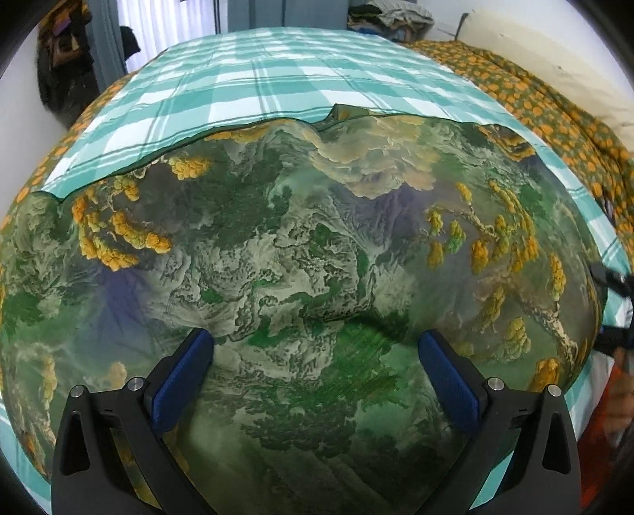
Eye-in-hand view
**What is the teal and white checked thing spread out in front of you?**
It is a plaid cover spread over a bed.

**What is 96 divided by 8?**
It's 12

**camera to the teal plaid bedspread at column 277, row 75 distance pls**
approximately 0.378 m

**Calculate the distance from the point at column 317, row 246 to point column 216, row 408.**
approximately 0.095 m

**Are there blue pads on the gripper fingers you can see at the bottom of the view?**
Yes, both of the gripper fingers at the bottom have blue pads.

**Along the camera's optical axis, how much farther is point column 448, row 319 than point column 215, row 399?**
approximately 0.025 m

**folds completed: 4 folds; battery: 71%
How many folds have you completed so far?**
You have completed 4 folds, according to the status line.

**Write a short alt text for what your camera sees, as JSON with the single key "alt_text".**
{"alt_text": "A shiny green fabric item with a landscape and yellow foliage print lies on a bed, with gripper fingers in the foreground."}

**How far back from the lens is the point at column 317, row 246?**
approximately 0.128 m

